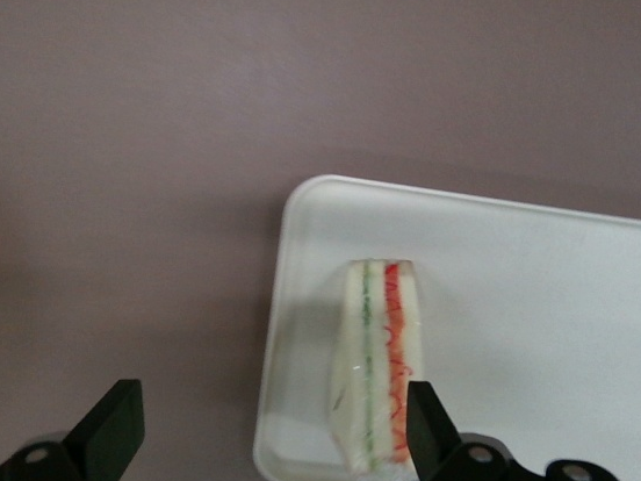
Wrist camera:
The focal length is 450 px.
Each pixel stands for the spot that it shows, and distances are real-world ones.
Can you estimate how far pixel (570,437) is from pixel (551,178)?
Just about 8.8 inches.
Measure how far pixel (530,140) and pixel (307,378) are from each other.
Straight line: 9.9 inches.
Please determine whether pixel (530,140) is closer to the camera than pixel (64,457). Answer yes or no.
no
